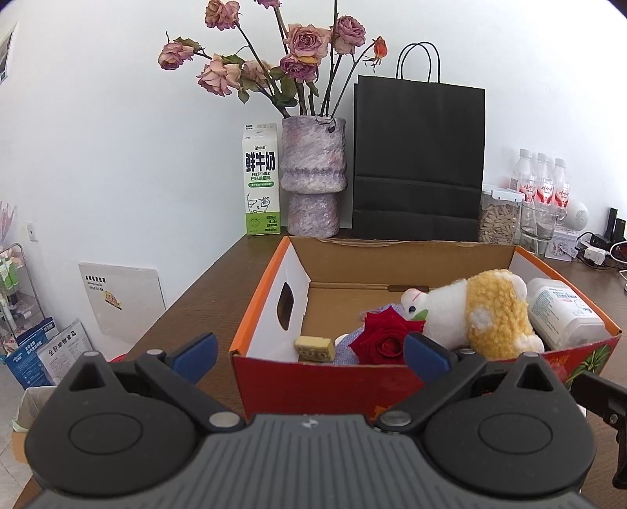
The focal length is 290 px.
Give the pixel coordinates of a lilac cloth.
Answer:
(349,340)

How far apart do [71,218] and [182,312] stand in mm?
893

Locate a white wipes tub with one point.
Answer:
[564, 309]

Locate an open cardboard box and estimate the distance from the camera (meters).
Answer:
(313, 386), 0.164 meters

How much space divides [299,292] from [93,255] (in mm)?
938

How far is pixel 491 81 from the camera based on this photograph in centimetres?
48.8

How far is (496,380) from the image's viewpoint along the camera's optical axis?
0.261ft

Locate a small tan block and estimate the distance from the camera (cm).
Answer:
[315, 347], 24.3 cm

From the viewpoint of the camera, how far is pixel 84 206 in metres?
0.78

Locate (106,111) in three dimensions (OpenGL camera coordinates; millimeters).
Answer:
(-625, 458, -640)

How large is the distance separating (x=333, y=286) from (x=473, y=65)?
1.975 feet

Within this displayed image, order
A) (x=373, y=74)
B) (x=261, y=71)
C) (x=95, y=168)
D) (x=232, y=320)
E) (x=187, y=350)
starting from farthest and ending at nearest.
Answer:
(x=95, y=168) → (x=373, y=74) → (x=261, y=71) → (x=232, y=320) → (x=187, y=350)

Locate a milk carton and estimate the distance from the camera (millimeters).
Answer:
(261, 180), 574 millimeters

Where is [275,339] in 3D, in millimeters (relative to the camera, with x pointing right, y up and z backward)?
(-29, -61, -225)

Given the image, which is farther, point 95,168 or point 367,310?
point 95,168

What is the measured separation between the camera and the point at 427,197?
1.707ft

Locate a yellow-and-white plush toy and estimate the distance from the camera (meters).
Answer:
(482, 313), 0.189 meters

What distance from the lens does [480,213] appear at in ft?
1.71

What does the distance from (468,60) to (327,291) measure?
61.4cm

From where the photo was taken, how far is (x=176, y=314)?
1.092ft

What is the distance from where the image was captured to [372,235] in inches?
22.05

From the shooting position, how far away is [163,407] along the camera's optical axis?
5.8cm

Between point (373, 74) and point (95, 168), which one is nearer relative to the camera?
point (373, 74)
